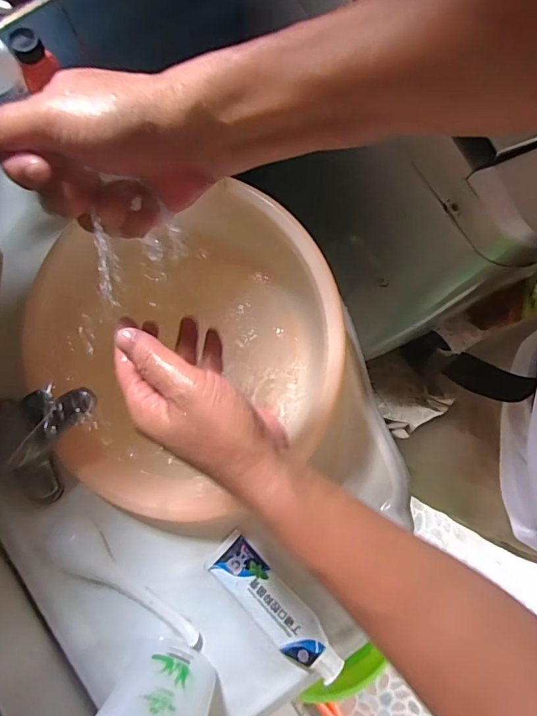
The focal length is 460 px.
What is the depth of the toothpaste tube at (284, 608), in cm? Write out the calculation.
Endpoints: (222, 547), (336, 677)
Real size ≈ 18.9 cm
Apparent size = sqrt((336 - 222)^2 + (677 - 547)^2) = 173 px
Depth = focal length * real size / apparent size = 460 * 18.9 / 173 = 50.3 cm
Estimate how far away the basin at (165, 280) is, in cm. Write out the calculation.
Endpoints: (229, 178), (227, 521)
Real size ≈ 43.2 cm
Apparent size = sqrt((229 - 227)^2 + (521 - 178)^2) = 343 px
Depth = focal length * real size / apparent size = 460 * 43.2 / 343 = 57.9 cm
